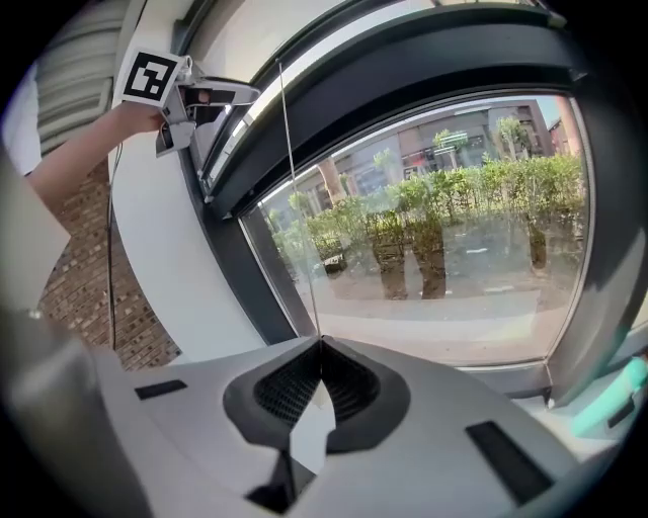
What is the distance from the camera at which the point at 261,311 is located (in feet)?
1.718

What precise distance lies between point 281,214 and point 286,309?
0.368 metres

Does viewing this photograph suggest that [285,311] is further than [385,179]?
Yes

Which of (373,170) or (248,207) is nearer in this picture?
(373,170)

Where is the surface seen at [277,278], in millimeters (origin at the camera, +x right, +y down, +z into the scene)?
(-167, 68, 547)

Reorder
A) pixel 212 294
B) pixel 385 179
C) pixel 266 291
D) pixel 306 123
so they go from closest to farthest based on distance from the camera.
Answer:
pixel 306 123
pixel 385 179
pixel 212 294
pixel 266 291

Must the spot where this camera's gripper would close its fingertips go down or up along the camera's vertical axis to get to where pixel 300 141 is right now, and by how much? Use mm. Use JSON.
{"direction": "up", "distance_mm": 229}

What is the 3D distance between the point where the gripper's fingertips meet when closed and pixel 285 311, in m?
0.527

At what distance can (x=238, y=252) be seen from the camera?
0.478 meters

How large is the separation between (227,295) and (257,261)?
160mm

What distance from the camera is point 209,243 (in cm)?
42.2

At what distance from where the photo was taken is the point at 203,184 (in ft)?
1.206

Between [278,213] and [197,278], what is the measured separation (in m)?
0.326

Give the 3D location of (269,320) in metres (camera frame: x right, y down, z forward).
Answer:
(-0.204, 0.228, 0.542)

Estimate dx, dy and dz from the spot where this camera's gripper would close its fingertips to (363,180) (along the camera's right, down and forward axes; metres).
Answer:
(0.091, -0.218, 0.183)

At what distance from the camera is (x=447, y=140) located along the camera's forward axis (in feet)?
0.566

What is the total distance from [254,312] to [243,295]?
7.3cm

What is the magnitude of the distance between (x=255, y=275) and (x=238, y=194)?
0.968 feet

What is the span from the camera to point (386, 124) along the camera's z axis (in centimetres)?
18.6

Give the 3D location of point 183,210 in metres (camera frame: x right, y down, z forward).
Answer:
(-0.442, -0.156, 0.372)

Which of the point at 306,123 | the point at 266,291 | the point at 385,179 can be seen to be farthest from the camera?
the point at 266,291

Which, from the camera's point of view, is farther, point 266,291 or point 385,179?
point 266,291

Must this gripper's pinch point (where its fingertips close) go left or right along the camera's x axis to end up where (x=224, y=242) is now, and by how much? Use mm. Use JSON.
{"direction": "left", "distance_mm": 314}

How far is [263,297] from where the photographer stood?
535 mm

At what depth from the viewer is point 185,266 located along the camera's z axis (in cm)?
37.0

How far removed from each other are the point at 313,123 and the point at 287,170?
125 mm

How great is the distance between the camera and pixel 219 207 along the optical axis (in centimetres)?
38.8
